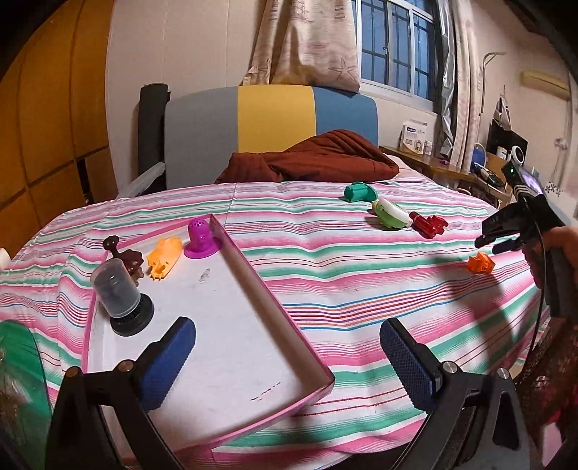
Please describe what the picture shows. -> The picture shows a bedroom in which a bed with striped bedding holds a shallow container and several small colourful items, with gripper jaws in the foreground and another gripping device held by a person at the right.
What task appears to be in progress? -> Small objects appear to be being picked up and sorted with hand-held grippers.
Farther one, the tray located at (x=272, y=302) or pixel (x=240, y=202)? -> pixel (x=240, y=202)
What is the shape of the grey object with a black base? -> Roughly cylindrical.
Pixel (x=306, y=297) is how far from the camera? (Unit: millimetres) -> 230
